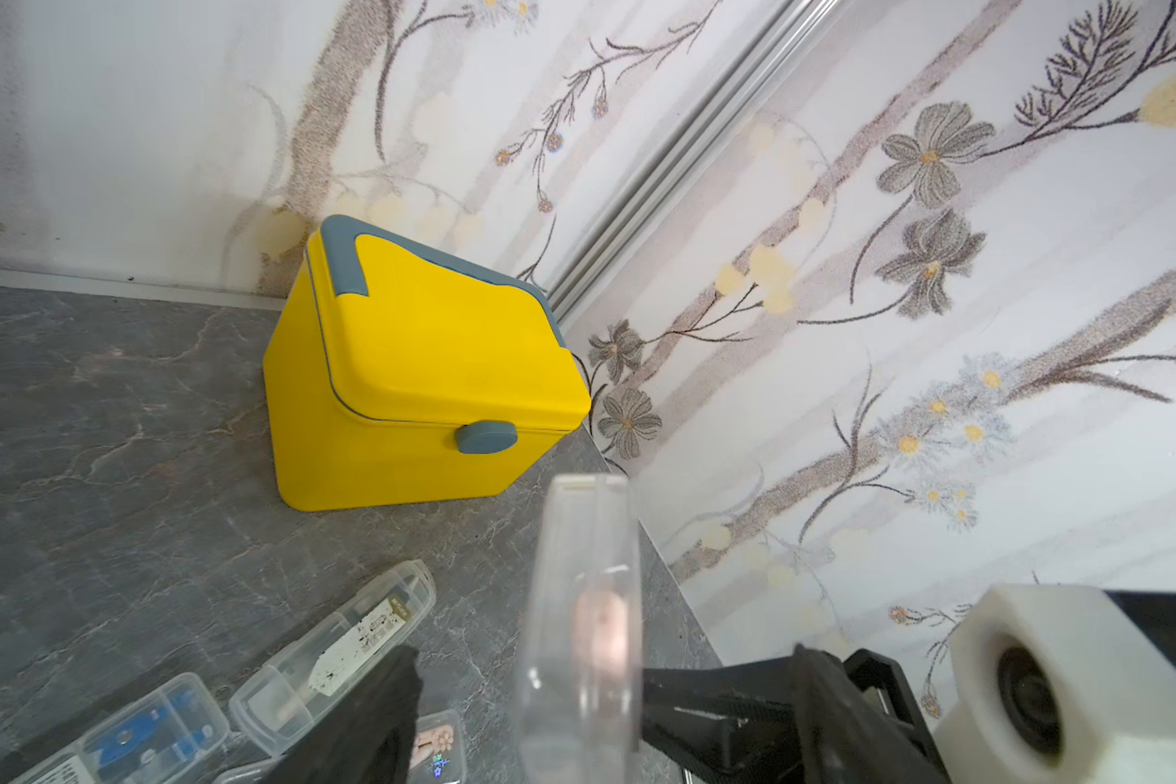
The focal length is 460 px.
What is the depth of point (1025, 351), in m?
0.461
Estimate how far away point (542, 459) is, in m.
0.557
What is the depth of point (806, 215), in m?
0.556
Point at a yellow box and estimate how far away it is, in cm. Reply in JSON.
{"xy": [427, 386], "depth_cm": 28.5}
